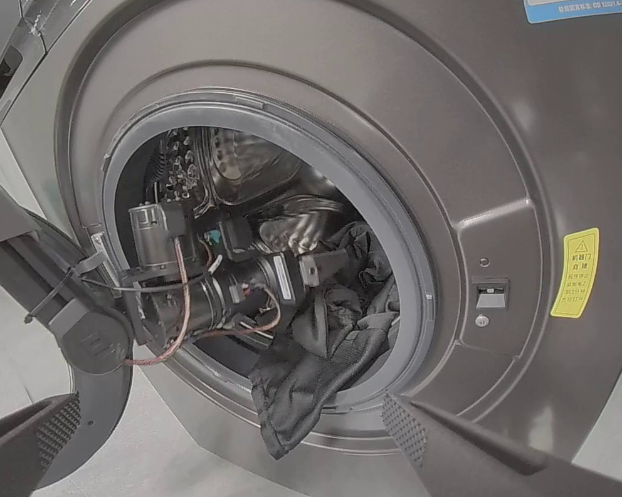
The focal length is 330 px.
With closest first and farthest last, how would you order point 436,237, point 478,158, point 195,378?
point 478,158
point 436,237
point 195,378

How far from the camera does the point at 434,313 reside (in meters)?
0.207

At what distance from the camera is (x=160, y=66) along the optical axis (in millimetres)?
183

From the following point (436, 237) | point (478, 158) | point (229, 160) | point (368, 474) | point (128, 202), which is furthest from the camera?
point (229, 160)

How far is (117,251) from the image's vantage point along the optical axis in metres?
0.316

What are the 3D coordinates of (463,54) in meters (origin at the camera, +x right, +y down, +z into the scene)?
(0.070, -0.081, 0.127)

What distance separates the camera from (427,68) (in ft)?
0.446

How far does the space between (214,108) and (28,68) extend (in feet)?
0.723

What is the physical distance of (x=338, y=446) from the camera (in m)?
0.349

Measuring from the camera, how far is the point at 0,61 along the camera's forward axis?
7.94 inches

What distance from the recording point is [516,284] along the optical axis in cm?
17.9

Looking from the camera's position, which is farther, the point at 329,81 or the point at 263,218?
the point at 263,218

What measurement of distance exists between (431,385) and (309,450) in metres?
0.221

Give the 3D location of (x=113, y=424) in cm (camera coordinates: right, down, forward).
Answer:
(-26.4, 25.8, 37.2)

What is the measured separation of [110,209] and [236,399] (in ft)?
0.925

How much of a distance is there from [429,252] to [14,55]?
39.4 centimetres

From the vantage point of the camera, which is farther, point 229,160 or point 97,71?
point 229,160

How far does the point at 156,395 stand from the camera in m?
0.773

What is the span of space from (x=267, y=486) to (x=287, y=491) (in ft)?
0.134

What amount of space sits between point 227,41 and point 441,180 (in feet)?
0.454

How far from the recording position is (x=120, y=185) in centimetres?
26.3

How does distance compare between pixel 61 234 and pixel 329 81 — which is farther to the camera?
pixel 61 234

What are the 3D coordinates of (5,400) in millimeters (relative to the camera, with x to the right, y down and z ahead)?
(-363, 202, 268)
